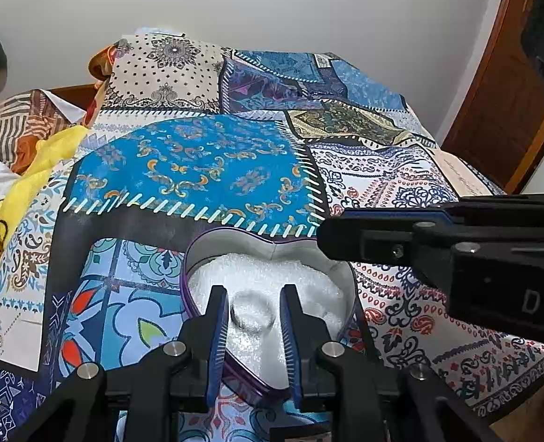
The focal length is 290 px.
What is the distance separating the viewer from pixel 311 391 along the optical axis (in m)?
0.06

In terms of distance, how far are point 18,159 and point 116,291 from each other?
671mm

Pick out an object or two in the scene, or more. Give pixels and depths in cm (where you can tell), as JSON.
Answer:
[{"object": "clear bangle", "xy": [252, 319]}, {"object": "heart-shaped box", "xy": [203, 248], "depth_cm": 16.3}]

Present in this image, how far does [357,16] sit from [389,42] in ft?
0.91

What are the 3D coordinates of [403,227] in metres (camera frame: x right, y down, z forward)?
(0.047, 0.002, 0.096)

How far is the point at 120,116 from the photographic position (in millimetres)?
424

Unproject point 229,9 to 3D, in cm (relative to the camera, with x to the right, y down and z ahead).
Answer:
(-18.7, -99.8, 108.5)

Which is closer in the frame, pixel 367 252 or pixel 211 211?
pixel 367 252

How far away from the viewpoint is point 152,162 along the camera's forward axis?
22.1cm

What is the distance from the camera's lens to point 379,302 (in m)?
0.19

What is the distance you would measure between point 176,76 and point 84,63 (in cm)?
105.4

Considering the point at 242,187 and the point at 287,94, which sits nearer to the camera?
the point at 242,187

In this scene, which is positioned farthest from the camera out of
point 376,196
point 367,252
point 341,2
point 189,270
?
point 341,2

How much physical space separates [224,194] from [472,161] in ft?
6.95

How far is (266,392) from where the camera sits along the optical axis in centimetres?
11.2

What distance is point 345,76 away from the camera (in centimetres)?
72.4

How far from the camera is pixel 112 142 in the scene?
0.23m

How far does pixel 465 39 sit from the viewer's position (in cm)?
141.2
